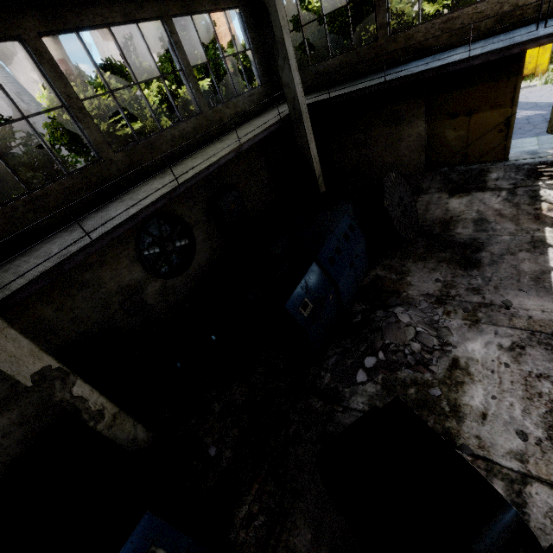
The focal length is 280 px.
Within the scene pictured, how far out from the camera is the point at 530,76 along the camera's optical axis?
1777cm

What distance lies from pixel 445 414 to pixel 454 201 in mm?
7579

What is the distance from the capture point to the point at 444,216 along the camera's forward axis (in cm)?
905

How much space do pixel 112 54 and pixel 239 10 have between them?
302 ft

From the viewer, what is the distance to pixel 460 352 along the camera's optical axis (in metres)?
5.48

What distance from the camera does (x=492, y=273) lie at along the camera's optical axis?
22.0 feet

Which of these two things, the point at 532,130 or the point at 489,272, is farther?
the point at 532,130

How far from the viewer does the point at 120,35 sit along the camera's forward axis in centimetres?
7238

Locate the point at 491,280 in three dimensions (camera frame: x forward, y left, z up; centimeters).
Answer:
(657, -511, -9)

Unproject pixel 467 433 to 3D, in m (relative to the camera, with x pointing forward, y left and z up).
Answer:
(4.46, -3.07, -2.53)

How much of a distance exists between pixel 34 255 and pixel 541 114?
2099cm

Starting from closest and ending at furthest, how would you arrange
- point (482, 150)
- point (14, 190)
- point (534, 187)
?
1. point (534, 187)
2. point (482, 150)
3. point (14, 190)

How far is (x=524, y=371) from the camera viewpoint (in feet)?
16.0

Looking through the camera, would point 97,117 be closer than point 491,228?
No

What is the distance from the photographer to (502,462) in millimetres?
4062

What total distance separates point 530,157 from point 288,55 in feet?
30.8

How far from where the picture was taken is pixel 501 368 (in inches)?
198

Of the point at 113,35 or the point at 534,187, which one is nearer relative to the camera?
the point at 113,35

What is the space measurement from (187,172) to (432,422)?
24.9 feet

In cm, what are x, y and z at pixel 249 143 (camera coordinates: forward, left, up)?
(837, 82, 404)

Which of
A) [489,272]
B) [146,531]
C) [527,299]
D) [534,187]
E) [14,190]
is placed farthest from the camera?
[14,190]

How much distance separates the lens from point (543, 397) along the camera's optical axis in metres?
4.51

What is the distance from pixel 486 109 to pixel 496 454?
1112 centimetres
